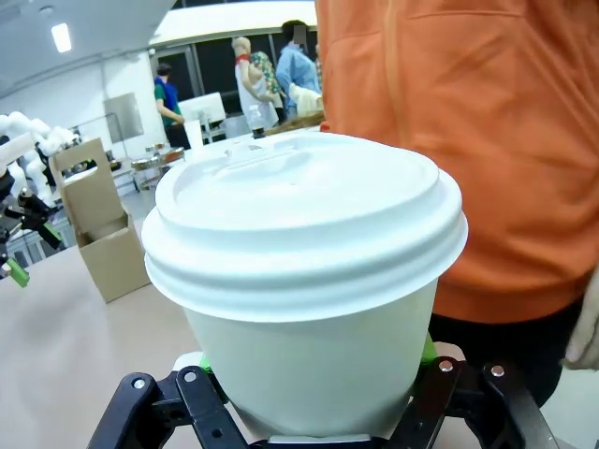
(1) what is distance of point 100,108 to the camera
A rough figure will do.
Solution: 201 in
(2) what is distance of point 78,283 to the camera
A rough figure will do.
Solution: 20 in
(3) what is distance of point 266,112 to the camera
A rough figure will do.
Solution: 119 in
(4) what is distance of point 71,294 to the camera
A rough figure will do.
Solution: 19 in
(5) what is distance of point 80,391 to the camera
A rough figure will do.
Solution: 11 in
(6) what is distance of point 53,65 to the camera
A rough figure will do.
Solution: 162 in
